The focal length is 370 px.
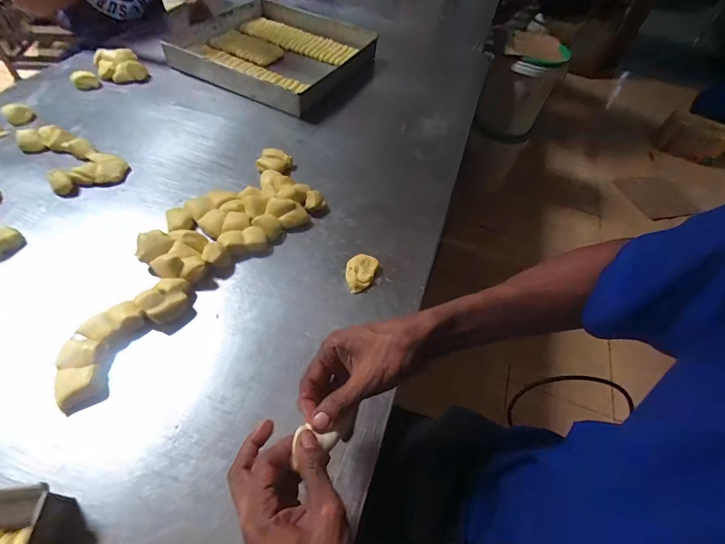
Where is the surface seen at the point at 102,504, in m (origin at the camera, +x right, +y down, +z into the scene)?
(-0.267, 0.239, 0.374)

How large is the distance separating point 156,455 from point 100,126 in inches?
27.86

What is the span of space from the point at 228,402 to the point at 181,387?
0.215ft

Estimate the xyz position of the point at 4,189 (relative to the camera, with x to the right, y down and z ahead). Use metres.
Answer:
(-0.617, -0.142, 0.628)

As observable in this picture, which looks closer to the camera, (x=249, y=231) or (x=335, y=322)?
(x=335, y=322)

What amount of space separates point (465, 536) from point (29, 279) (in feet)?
2.226

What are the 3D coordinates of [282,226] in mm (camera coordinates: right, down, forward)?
(-136, -77, 620)

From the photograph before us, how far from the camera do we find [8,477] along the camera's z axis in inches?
14.97

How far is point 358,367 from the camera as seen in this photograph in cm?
32.4

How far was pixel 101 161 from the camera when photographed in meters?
0.675

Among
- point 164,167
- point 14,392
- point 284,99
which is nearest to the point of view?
point 14,392

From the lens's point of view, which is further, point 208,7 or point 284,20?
point 208,7

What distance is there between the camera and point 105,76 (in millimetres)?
874

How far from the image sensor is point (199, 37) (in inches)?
41.68

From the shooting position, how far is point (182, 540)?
0.363 m

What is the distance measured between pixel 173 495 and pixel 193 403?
0.316 feet

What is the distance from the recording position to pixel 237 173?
0.718 meters

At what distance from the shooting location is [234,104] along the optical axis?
86.4cm

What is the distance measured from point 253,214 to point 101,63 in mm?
659

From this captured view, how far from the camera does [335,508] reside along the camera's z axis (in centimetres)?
27.4

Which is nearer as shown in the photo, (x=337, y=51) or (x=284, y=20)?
(x=337, y=51)

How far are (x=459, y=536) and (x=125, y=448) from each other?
0.377 metres

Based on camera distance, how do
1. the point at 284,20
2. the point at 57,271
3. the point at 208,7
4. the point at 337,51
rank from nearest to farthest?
the point at 57,271 < the point at 337,51 < the point at 284,20 < the point at 208,7
